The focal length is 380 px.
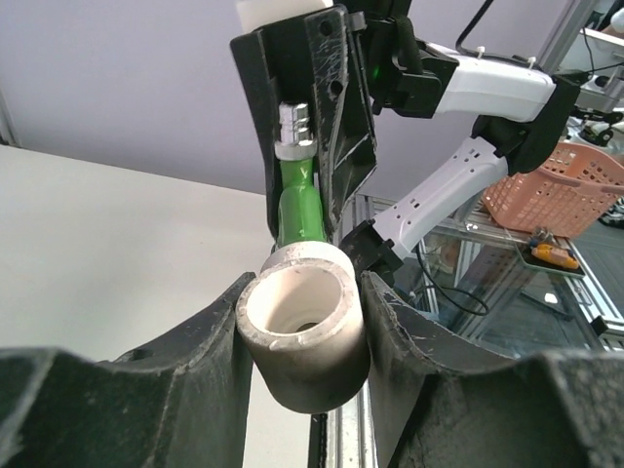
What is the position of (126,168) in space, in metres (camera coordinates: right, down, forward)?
(-0.433, -0.153, 0.866)

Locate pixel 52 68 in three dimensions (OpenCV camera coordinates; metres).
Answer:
(-0.513, -0.324, 0.732)

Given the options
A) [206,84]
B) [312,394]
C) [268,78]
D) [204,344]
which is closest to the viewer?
[204,344]

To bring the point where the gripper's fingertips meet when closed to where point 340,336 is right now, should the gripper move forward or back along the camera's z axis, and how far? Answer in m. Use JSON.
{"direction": "back", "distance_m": 0.052}

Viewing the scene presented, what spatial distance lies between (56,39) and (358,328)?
86.3cm

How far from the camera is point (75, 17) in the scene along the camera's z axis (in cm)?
67.2

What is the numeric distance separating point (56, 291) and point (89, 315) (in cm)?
7.0

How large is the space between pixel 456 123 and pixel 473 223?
245 millimetres

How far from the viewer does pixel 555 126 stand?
1.523 ft

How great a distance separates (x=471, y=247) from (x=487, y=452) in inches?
35.27

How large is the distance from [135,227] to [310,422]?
1.474ft

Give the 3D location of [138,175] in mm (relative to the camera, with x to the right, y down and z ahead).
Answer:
(-368, -123, 790)

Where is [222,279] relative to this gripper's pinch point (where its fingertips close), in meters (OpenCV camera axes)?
(-0.150, 0.055, 0.478)

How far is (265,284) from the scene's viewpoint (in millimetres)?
113

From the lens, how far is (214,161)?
0.85 m

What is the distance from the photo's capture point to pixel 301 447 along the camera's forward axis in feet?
1.51

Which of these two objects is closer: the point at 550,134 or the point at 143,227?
the point at 550,134

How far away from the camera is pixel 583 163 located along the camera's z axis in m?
0.95

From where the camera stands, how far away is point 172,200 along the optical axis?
75.0cm

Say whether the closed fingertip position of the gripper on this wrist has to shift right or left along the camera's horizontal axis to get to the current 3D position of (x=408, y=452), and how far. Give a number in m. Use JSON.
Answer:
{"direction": "right", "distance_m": 0.022}

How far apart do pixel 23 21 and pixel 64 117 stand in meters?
0.18

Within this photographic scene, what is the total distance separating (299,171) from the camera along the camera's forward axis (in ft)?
0.67

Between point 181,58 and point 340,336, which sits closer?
point 340,336

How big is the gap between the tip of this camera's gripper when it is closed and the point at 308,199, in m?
0.06

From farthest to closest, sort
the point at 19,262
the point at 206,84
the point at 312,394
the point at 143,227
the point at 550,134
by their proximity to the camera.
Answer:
the point at 206,84
the point at 143,227
the point at 19,262
the point at 550,134
the point at 312,394

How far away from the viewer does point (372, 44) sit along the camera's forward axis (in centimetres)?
31.2

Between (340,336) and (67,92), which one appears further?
(67,92)
